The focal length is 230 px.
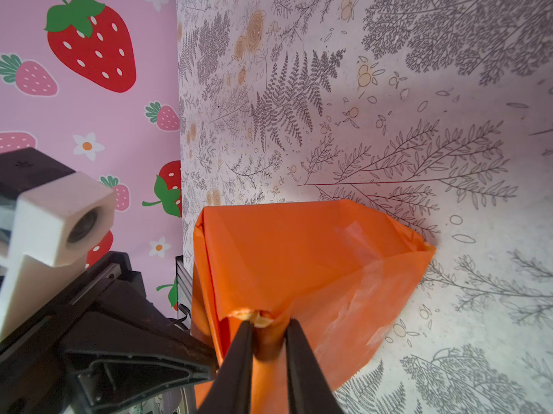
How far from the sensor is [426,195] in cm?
16.4

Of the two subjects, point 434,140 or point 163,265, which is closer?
point 434,140

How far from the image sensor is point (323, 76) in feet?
0.739

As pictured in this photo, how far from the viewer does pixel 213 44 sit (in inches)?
16.28

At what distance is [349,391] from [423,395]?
0.076 metres

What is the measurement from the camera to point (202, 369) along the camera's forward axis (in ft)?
0.439

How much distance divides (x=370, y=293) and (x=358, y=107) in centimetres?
14.1

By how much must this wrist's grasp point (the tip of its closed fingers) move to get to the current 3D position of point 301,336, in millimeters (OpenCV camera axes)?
(11, -6, -12)

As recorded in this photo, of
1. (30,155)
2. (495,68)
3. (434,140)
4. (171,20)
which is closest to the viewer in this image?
(30,155)

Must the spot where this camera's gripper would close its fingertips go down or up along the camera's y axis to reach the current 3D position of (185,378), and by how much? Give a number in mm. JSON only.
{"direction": "down", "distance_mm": 43}

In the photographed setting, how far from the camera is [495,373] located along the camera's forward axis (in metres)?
0.144

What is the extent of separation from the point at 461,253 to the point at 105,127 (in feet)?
2.386

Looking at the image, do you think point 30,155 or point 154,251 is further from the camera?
point 154,251

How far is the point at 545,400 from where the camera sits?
129 millimetres

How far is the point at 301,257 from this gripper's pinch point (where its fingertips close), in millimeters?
37

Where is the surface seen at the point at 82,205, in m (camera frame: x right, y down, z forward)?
(-0.086, -0.001, 0.100)

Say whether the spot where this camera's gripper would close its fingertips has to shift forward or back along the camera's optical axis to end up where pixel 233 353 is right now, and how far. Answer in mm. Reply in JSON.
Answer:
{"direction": "back", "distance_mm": 21}

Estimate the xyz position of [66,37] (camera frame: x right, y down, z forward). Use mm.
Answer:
(-473, -356, 500)

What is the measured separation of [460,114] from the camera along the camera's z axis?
0.477ft

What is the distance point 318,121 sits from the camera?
0.233 m

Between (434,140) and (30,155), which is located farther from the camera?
(434,140)

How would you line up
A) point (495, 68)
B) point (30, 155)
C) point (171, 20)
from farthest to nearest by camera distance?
point (171, 20)
point (495, 68)
point (30, 155)

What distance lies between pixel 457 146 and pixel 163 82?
2.317 feet

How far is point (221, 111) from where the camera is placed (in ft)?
1.340

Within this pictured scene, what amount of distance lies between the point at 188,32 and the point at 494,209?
0.614 metres

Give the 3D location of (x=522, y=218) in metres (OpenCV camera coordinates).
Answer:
(0.132, 0.006, 0.129)

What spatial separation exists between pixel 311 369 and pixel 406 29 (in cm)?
20.4
